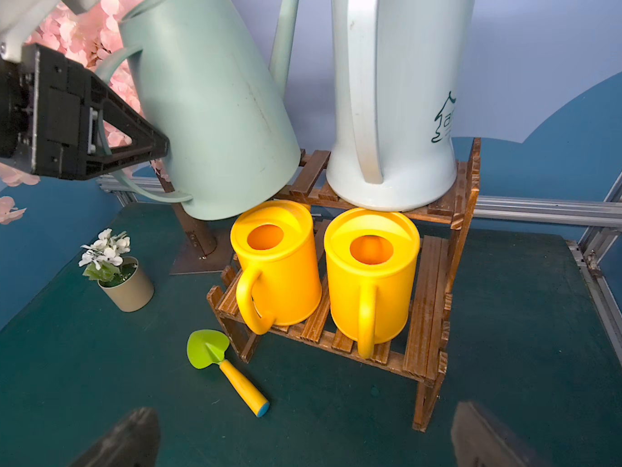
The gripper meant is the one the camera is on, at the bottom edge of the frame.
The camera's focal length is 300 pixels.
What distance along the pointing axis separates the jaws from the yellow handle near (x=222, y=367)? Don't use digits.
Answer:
Thirty-two centimetres.
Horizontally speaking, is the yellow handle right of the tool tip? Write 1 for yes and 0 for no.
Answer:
0
